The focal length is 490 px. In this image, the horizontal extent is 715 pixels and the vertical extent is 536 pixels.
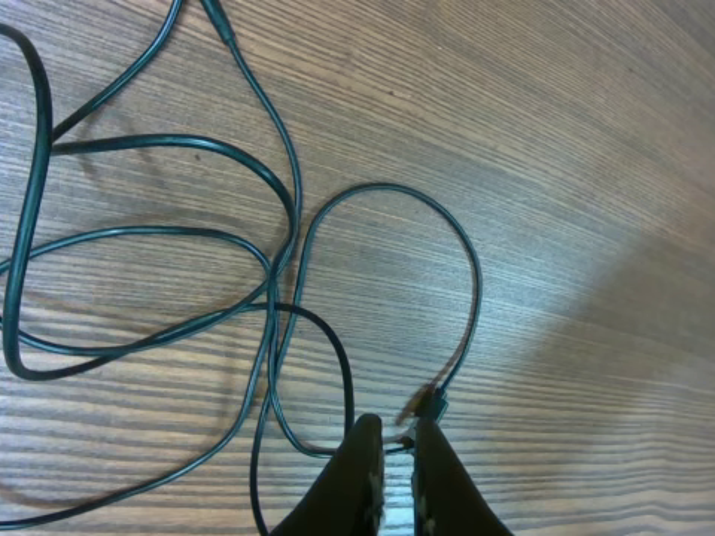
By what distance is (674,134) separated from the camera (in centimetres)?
35.6

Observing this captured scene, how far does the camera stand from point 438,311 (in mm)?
287

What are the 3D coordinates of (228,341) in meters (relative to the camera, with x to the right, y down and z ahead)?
(-0.061, 0.035, 0.238)

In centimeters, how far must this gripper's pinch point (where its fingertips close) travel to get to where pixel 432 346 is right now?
19.9

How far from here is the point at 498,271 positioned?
30.1 cm

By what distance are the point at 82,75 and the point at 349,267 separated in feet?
0.461

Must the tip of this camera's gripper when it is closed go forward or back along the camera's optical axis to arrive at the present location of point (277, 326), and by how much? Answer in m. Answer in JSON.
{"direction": "forward", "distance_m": 0.152}

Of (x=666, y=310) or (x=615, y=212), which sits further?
(x=666, y=310)

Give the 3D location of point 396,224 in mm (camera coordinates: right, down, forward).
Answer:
(22, -24, 266)

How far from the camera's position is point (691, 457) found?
0.445m

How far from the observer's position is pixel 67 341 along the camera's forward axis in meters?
0.211

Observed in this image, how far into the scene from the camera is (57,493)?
0.218 meters

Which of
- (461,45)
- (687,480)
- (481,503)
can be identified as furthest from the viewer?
(687,480)

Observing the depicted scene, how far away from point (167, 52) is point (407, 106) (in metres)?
0.116

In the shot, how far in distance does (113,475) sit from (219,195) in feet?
0.442

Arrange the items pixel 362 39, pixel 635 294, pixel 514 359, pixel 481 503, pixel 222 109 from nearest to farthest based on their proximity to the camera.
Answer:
pixel 481 503
pixel 222 109
pixel 362 39
pixel 514 359
pixel 635 294

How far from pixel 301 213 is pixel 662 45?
301mm

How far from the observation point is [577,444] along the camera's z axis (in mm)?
364

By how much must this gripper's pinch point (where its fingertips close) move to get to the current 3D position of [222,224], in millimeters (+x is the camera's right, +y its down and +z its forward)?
(-69, -54, 134)

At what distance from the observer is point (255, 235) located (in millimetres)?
235

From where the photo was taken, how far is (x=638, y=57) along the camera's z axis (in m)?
0.326

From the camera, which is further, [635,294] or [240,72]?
[635,294]

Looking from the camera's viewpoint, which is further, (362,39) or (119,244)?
(362,39)

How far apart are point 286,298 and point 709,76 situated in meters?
0.382

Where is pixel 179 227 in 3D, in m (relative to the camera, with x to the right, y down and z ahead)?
(-0.077, -0.018, 0.220)

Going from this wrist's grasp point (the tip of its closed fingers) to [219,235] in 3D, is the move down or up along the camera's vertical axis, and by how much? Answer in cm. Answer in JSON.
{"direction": "up", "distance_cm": 4.9}

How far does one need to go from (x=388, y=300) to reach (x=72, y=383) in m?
0.152
